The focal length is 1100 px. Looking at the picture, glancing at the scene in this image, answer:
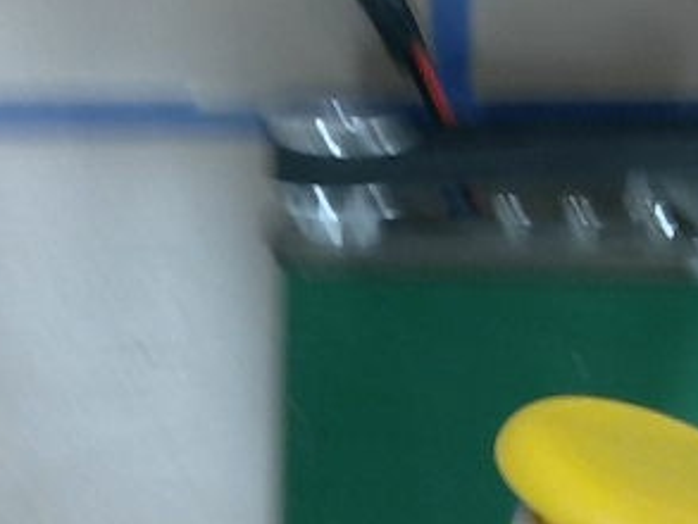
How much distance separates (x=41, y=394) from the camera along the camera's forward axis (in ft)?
0.98

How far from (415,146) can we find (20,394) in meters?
0.15

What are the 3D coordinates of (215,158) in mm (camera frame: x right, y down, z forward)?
(-33, -26, 278)

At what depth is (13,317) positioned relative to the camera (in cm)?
29.3

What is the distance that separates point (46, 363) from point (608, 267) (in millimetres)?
159

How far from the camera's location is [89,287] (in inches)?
11.41

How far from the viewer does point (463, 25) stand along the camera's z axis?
0.26m

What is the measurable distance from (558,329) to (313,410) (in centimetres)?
5.0

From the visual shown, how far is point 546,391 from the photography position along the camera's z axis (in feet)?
0.70

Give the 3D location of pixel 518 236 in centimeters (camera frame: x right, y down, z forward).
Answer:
(3.2, -0.5, 20.9)

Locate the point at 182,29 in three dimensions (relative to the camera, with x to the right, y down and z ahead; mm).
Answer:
(-39, -55, 268)

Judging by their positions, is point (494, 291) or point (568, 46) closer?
point (494, 291)

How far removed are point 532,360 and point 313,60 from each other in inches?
3.89

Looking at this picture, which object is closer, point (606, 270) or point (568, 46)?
point (606, 270)

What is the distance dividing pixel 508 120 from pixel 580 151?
60 millimetres

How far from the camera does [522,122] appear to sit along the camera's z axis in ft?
0.89

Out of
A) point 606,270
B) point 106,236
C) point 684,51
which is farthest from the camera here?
point 106,236

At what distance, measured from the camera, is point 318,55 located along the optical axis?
10.58 inches

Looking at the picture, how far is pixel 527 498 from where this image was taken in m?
0.13

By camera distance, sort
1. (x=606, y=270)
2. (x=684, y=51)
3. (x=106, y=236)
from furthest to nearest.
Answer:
1. (x=106, y=236)
2. (x=684, y=51)
3. (x=606, y=270)

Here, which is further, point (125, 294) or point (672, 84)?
point (125, 294)

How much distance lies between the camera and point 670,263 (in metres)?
0.20
